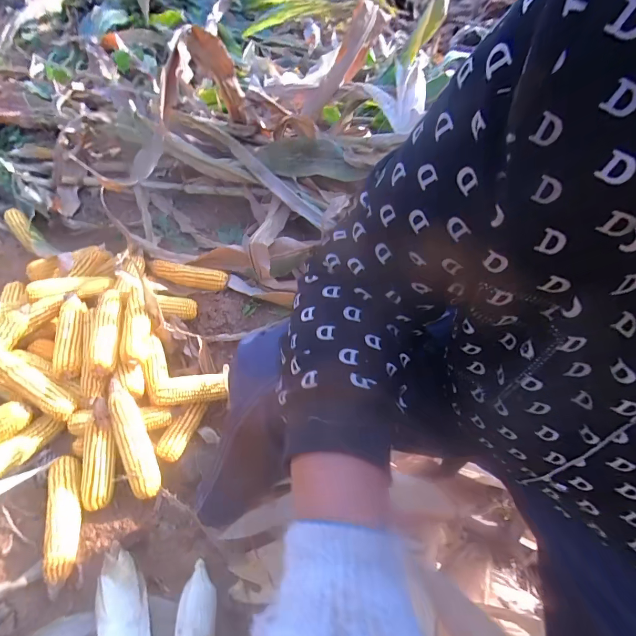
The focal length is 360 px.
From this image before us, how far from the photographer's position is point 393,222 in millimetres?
246

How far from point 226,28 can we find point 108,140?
84.7 cm

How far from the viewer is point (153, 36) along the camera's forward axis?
1531mm

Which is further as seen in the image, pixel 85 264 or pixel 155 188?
pixel 155 188

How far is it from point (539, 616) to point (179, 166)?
1.29 m

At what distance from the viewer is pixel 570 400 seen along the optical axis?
0.24m

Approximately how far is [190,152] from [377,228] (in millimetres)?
964

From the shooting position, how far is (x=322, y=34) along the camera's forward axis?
5.630 ft

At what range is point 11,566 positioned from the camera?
20.79 inches

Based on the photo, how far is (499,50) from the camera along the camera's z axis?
0.607 ft

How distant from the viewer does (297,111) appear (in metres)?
1.06

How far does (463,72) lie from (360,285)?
0.427ft

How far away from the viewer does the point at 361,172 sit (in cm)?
100.1

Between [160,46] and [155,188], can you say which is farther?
[160,46]

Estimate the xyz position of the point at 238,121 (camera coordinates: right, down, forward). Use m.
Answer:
(-0.241, -0.571, 1.087)

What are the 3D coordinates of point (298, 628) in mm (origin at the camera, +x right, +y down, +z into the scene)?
(-9, 142, 157)

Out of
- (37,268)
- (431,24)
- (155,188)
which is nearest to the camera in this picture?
(37,268)

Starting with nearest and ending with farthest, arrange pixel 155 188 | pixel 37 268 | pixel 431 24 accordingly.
1. pixel 37 268
2. pixel 431 24
3. pixel 155 188

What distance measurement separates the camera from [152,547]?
0.58 metres

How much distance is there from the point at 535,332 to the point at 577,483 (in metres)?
0.12

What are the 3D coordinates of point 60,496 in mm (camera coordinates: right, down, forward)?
(-460, 319, 584)

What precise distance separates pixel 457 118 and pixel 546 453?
0.23 m

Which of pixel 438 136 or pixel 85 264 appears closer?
pixel 438 136
